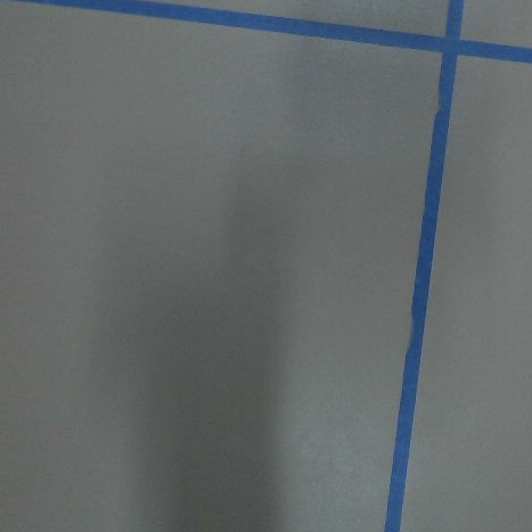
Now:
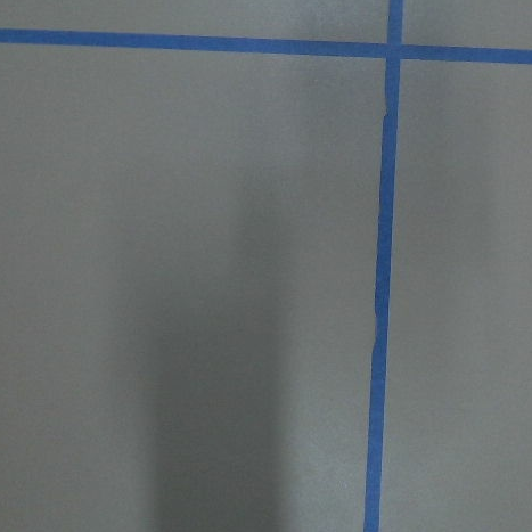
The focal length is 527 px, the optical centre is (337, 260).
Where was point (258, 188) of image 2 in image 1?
[300, 178]
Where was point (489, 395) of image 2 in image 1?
[521, 407]
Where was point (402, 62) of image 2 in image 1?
[459, 58]
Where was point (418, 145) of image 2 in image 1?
[469, 145]
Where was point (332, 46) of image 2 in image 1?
[387, 35]
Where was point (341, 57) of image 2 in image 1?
[395, 47]
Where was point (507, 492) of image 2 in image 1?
[531, 505]
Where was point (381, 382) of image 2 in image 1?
[412, 386]
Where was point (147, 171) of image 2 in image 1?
[186, 152]
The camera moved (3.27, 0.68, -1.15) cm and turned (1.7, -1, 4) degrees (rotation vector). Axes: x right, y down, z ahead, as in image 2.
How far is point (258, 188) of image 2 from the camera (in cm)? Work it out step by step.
In image 1: (300, 178)
Lens distortion: small
With the camera's turn undone = (300, 178) rotated by (-1.7, 1, -4) degrees = (304, 196)
Shift in x = 304 − 258 = 46 px
Pixels from centre = 304 − 337 = -33 px
Depth = (focal length × move right − pixels from centre × move ahead) ÷ shift = (527 × 3.27 − (-33) × (-1.15)) ÷ 46 = (1723.29 − 37.95) ÷ 46 = 1685.34 ÷ 46 = 36.6 cm
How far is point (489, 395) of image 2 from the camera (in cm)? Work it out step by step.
In image 1: (521, 407)
Lens distortion: small
With the camera's turn undone = (521, 407) rotated by (-1.7, 1, -4) degrees = (544, 411)
Shift in x = 544 − 489 = 55 px
Pixels from centre = 544 − 337 = 207 px
Depth = (focal length × move right − pixels from centre × move ahead) ÷ shift = (527 × 3.27 − 207 × (-1.15)) ÷ 55 = (1723.29 − (-238.05)) ÷ 55 = 1961.34 ÷ 55 = 35.7 cm
